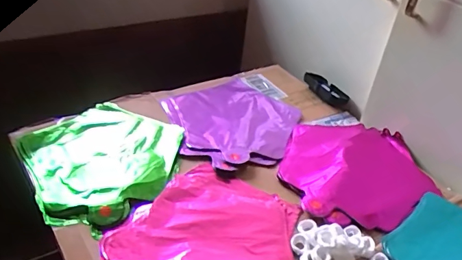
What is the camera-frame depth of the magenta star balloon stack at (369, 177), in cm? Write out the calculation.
Opposite edges: (281, 161), (441, 194)
Physical span across the line of sight ≈ 26.7 cm
Apparent span = √((441 - 281)² + (194 - 161)²) = 163 px
Focal length ≈ 430 px
Distance = focal length × physical span / apparent span = 430 × 26.7 / 163 = 70.4 cm
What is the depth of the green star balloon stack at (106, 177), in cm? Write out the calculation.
Opposite edges: (10, 136), (183, 136)
Physical span across the line of sight ≈ 26.6 cm
Apparent span = 183 - 10 = 173 px
Distance = focal length × physical span / apparent span = 430 × 26.6 / 173 = 66.1 cm
